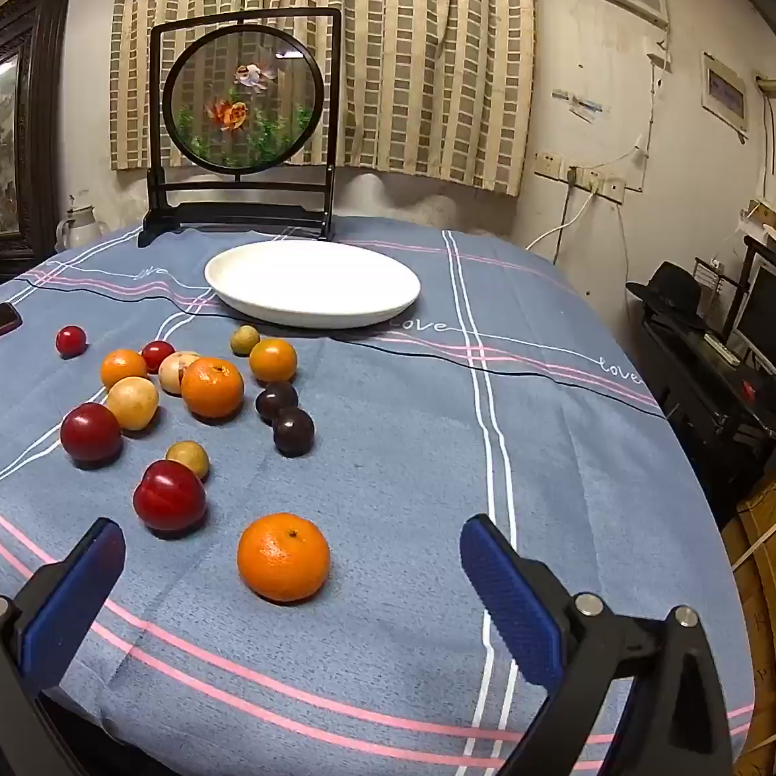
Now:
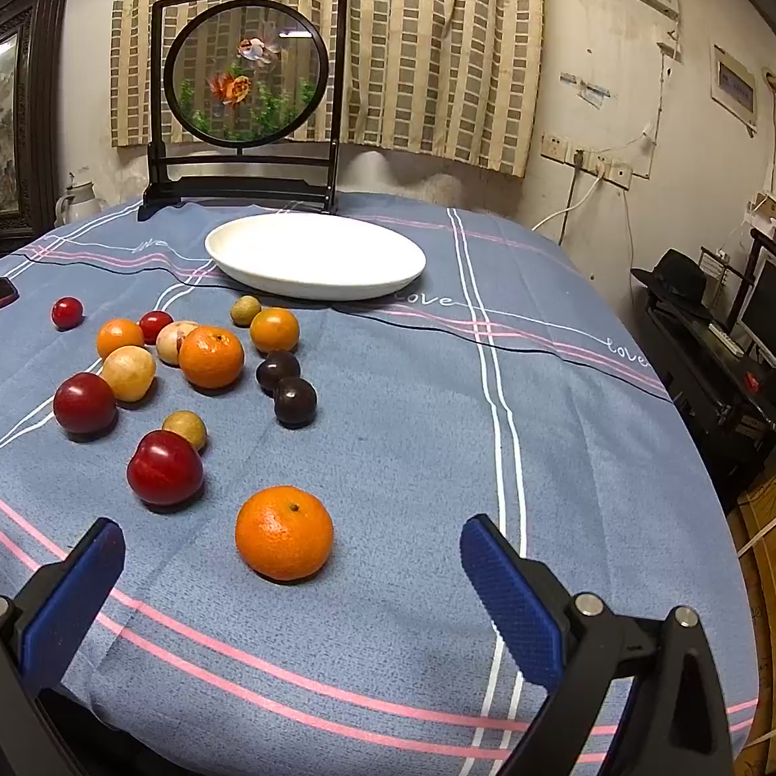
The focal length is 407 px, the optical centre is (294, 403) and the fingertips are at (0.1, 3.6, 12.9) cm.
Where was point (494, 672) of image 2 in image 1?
[484, 685]
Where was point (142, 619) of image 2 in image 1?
[150, 639]
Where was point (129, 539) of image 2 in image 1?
[134, 558]
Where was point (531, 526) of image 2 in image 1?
[522, 545]
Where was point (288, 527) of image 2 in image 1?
[286, 551]
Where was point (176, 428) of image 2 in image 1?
[180, 458]
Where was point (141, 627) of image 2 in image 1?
[149, 645]
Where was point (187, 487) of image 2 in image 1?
[191, 514]
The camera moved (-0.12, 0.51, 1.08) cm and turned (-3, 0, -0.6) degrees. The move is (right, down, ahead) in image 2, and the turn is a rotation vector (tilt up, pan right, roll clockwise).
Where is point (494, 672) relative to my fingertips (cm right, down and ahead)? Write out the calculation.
In image 1: (484, 685)
Lens distortion: significant, but it mostly cancels in the depth
Without the rotation = (484, 685) rotated by (3, 0, 0.6) degrees = (475, 656)
Disparity in x = 475 − 494 = -19 px
Pixels from centre = 475 − 294 = 181 px
Depth = (focal length × move right − pixels from centre × move ahead) / disparity = (407 × (-0.12) − 181 × 1.08) / (-19) = (-48.84 − 195.48) / (-19) = -244.32 / (-19) = 12.9 cm
Right of the camera ≈ 8.5 cm
Down from the camera ≈ 11.4 cm
From the fingertips = (right, down, depth) − fingertips = (8.5, 11.4, 12.9) − (0.1, 3.6, 12.9) = (8.4, 7.8, 0.0) cm
Between the fingers? no
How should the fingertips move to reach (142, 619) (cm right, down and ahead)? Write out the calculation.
In image 1: (150, 639)
Lens distortion: too large to triangulate
Depth by eye ≈ 14.3 cm
Right of the camera ≈ -6.3 cm
Down from the camera ≈ 9.0 cm
From the fingertips = (right, down, depth) − fingertips = (-6.3, 9.0, 14.3) − (0.1, 3.6, 12.9) = (-6.4, 5.4, 1.4) cm
Between the fingers? no
